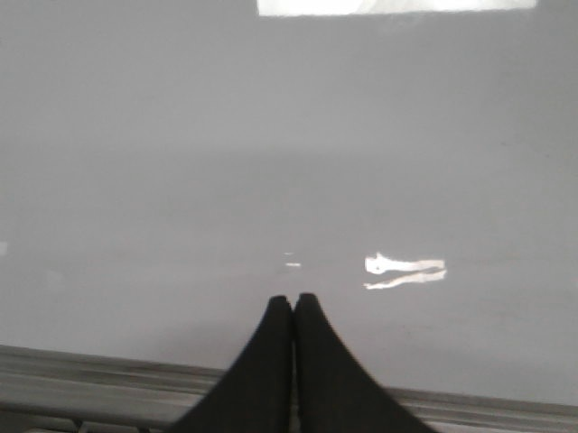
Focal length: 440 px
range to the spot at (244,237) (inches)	6
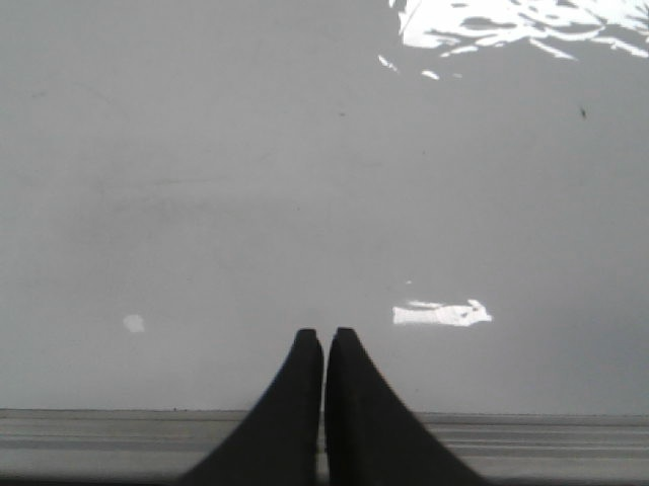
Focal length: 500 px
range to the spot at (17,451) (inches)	6
